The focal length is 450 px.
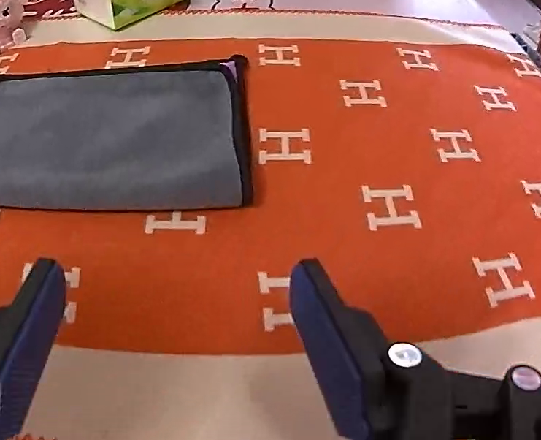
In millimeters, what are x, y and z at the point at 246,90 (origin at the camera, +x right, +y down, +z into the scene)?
(-23, -130, 442)

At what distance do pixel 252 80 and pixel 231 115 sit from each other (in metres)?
0.079

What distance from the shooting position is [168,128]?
381 millimetres

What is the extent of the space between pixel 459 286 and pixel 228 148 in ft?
0.715

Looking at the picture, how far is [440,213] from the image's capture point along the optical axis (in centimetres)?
36.6

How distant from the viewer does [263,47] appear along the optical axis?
49.4 centimetres

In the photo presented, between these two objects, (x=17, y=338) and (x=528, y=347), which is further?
(x=528, y=347)

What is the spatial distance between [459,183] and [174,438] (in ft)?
1.031

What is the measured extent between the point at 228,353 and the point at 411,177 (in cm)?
22.1

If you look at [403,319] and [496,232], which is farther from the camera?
[496,232]

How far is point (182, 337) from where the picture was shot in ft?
0.937

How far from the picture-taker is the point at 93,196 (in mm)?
328

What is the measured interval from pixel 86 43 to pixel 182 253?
331 millimetres

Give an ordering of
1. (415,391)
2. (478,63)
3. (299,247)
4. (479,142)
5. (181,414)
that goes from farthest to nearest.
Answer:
1. (478,63)
2. (479,142)
3. (299,247)
4. (181,414)
5. (415,391)

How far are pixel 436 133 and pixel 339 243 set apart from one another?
17.6 centimetres

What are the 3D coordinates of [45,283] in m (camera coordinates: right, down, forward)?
(-0.055, 0.017, 0.101)

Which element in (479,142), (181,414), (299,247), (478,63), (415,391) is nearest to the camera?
(415,391)

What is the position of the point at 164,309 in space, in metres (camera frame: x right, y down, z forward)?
(-0.070, 0.062, 0.296)

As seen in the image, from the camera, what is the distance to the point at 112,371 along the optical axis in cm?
26.5

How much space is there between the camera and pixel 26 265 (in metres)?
0.300

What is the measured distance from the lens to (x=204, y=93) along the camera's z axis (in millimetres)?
416

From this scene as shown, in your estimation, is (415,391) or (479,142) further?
(479,142)

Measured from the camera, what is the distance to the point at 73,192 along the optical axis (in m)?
0.326
